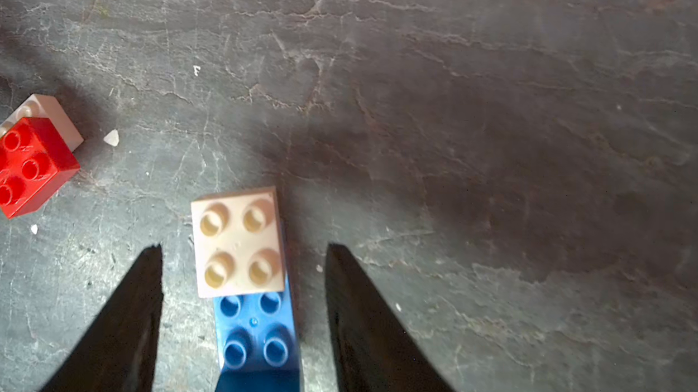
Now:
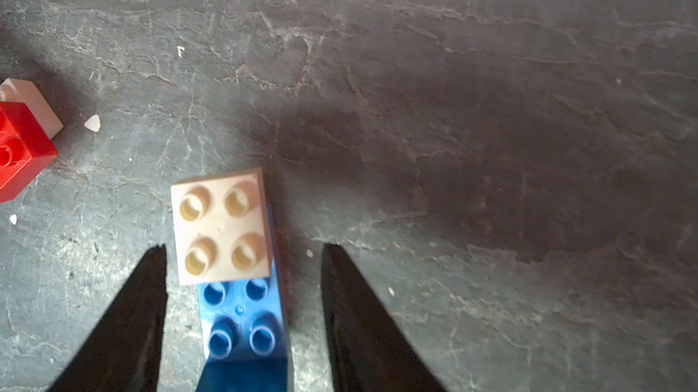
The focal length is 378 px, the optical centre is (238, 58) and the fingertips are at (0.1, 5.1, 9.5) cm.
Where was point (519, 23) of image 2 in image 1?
[522, 49]
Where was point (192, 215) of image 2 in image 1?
[211, 231]
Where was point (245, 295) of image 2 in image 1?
[259, 308]
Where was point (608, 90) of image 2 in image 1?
[609, 116]
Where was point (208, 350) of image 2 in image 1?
[223, 360]
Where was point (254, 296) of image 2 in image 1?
[268, 309]
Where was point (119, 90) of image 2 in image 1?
[138, 106]
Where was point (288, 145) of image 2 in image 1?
[299, 163]
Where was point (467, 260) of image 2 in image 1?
[471, 278]
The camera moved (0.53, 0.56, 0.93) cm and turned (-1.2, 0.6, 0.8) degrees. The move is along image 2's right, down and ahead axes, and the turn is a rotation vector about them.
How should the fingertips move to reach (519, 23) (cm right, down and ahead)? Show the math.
In image 1: (522, 49)
Lens distortion: small, but non-square pixels can throw off triangulation
Estimated depth: about 18.1 cm
Right of the camera = (x - centre x) * depth / focal length = (519 - 238) * 18.1 / 378 = 13.5 cm
Down from the camera = (y - centre y) * depth / focal length = (23 - 58) * 18.1 / 378 = -1.7 cm
From the fingertips = (right, down, depth) - fingertips = (13.5, -1.7, 18.1) - (0.1, 5.1, 9.5) = (13.4, -6.8, 8.6) cm
Between the fingers? no
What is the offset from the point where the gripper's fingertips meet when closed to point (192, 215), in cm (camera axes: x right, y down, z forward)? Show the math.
In image 1: (211, 231)
Lens distortion: small
Corrected for the turn = (211, 231) rotated by (1.2, -0.6, -0.8) degrees = (210, 222)
Shift in x = 210 - 192 = 18 px
Pixels from centre = 210 - 238 = -28 px
Depth = (focal length * move right - pixels from centre * move ahead) / shift = (378 * 0.53 - (-28) * 0.93) / 18 = (200.34 - (-26.04)) / 18 = 226.38 / 18 = 12.6 cm
Right of the camera: about -1.5 cm
Down from the camera: about 4.9 cm
From the fingertips = (right, down, depth) - fingertips = (-1.5, 4.9, 12.6) - (0.1, 5.1, 9.5) = (-1.6, -0.2, 3.1) cm
Between the fingers? no
